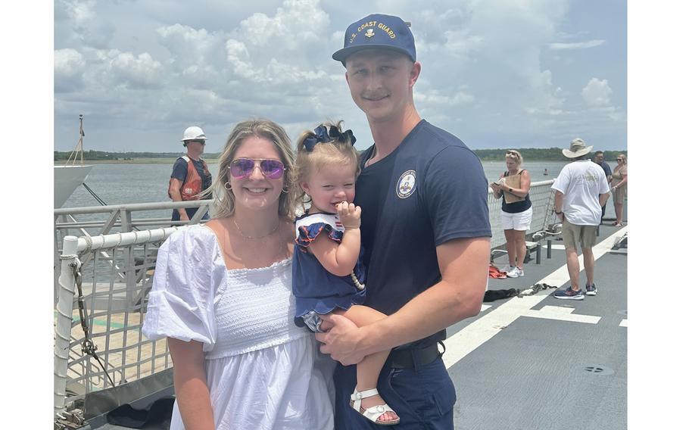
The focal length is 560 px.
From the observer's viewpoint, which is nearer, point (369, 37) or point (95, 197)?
point (369, 37)

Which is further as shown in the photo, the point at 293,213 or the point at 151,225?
the point at 151,225

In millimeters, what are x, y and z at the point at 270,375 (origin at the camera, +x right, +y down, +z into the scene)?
(-224, 486, 1688)

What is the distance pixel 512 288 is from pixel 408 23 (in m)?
6.02

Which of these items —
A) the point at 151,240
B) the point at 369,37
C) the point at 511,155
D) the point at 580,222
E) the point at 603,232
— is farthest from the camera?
the point at 603,232

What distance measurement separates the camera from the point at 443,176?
5.00 feet

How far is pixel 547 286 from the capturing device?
7207mm

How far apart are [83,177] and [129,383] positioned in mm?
22690

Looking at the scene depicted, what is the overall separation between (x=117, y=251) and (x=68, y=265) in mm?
452

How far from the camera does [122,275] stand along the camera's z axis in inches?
131

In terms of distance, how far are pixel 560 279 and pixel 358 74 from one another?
6.84 metres

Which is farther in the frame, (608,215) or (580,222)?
(608,215)

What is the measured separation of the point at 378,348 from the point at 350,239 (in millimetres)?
323

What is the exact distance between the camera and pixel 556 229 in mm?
11422

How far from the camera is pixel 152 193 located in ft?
233

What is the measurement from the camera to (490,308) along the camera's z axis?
6238 millimetres

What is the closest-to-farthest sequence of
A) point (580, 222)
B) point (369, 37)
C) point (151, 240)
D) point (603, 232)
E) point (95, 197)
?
point (369, 37)
point (151, 240)
point (580, 222)
point (603, 232)
point (95, 197)

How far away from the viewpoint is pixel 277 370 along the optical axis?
1694 mm

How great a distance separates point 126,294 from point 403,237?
2326mm

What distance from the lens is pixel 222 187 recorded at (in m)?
1.88

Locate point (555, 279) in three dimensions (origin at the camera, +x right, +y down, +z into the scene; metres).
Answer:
(2.94, 0.90, 7.75)

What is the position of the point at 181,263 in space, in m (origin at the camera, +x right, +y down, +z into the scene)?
(-0.48, 0.14, 1.65)

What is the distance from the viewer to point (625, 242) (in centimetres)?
1007
